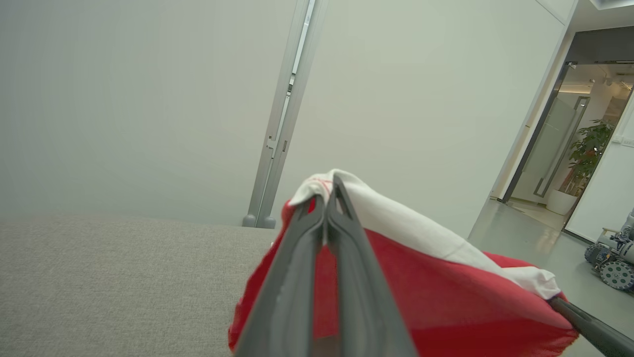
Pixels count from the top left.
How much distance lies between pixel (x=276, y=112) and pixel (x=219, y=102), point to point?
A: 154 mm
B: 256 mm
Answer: A
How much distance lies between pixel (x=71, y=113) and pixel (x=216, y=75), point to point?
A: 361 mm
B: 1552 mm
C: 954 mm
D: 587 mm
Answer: A
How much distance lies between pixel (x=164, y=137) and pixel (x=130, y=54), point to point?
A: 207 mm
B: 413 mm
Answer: A
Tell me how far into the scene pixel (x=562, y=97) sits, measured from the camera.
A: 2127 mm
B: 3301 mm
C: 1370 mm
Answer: B
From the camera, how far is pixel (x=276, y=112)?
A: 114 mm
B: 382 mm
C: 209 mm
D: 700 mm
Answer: D
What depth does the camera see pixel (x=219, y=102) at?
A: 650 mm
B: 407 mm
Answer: A
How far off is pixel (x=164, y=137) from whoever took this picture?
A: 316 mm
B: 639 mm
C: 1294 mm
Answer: B
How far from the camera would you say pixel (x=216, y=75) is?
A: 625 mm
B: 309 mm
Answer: A
